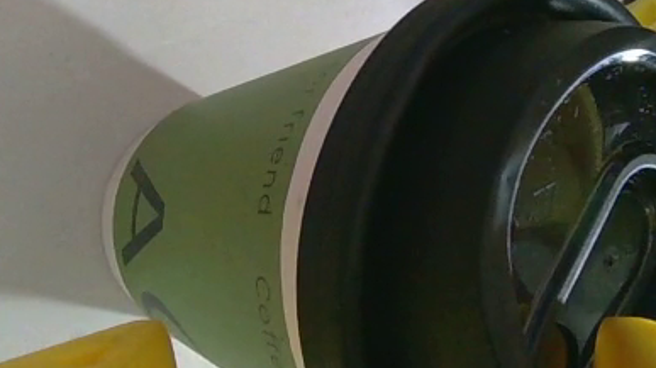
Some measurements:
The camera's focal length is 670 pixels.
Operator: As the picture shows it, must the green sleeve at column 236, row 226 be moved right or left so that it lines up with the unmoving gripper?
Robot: right
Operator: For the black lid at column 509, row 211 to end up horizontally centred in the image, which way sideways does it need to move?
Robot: left
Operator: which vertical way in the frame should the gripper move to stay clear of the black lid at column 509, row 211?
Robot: down
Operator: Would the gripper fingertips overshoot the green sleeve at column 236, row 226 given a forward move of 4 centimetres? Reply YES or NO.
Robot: YES
